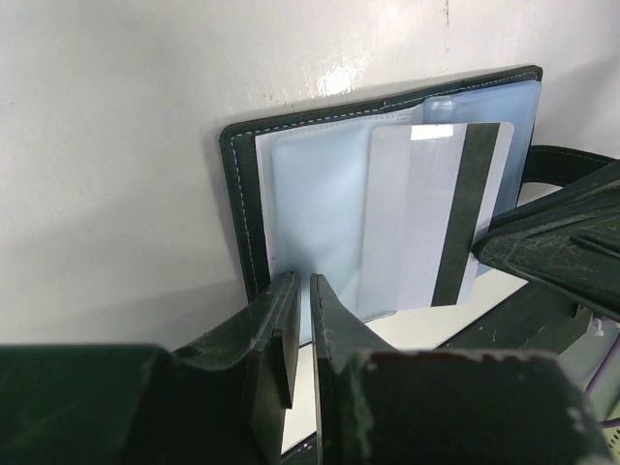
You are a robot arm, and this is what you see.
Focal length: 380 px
distance from camera to the point at (46, 213) (inches)? Roughly 3.9 in.
How far is the point at (174, 344) from me, looking through this camera (inches)? Roughly 5.4 in.
Is the point at (334, 195) nearer the camera than the point at (187, 115) is? No.
What's the depth of the point at (537, 310) in this frame (inches)? Roughly 11.8 in.
How far are the point at (334, 195) and the point at (91, 164) from each other (inches)? Roughly 3.0 in.
What's the camera depth reading for the point at (91, 164) (inches)? Roughly 3.9 in.
